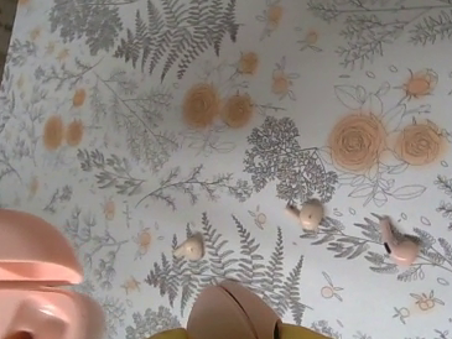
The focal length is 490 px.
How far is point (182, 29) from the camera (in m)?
0.445
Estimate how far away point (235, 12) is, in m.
0.409
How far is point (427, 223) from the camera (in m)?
0.296
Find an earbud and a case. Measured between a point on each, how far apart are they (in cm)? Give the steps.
Earbud: pixel (403, 251), depth ≈ 29.2 cm
Case: pixel (6, 317), depth ≈ 12.9 cm
Offset across the image ≈ 16.6 cm
Depth offset = 29.2 − 12.9 = 16.3 cm
Straight-line distance = √(offset across the image² + depth offset²) = √(16.6² + 16.3²) = 23.3 cm
